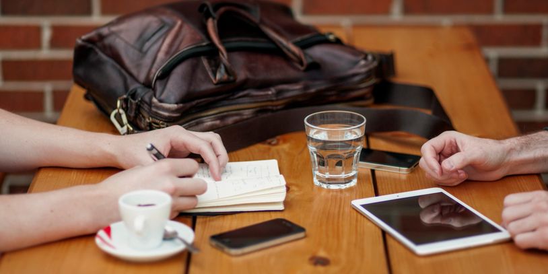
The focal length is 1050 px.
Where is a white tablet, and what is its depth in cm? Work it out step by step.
Pixel: (430, 220)
Opposite edges: (352, 205), (509, 236)
Span in pixels = √((509 − 352)² + (236 − 205)²) = 160 px
True span ≈ 20.9 cm
Distance from the camera = focal length × true span ÷ span in pixels = 1050 × 20.9 ÷ 160 = 137.2 cm
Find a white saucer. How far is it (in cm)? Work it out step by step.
Pixel: (124, 252)
Opposite edges: (95, 243), (192, 242)
Span in pixels = √((192 − 95)² + (243 − 242)²) = 97 px
True span ≈ 11.7 cm
Distance from the camera = focal length × true span ÷ span in pixels = 1050 × 11.7 ÷ 97 = 126.6 cm
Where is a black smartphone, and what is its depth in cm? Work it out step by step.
Pixel: (257, 236)
Opposite edges: (211, 244), (303, 228)
Span in pixels = √((303 − 211)² + (244 − 228)²) = 93 px
True span ≈ 11.8 cm
Distance from the camera = focal length × true span ÷ span in pixels = 1050 × 11.8 ÷ 93 = 133.2 cm
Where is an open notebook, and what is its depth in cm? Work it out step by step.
Pixel: (242, 188)
Opposite edges: (184, 211), (284, 182)
Span in pixels = √((284 − 184)² + (211 − 182)²) = 104 px
True span ≈ 14.1 cm
Distance from the camera = focal length × true span ÷ span in pixels = 1050 × 14.1 ÷ 104 = 142.4 cm
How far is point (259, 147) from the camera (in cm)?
168.7
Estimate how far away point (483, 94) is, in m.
1.951
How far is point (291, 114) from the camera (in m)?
1.742
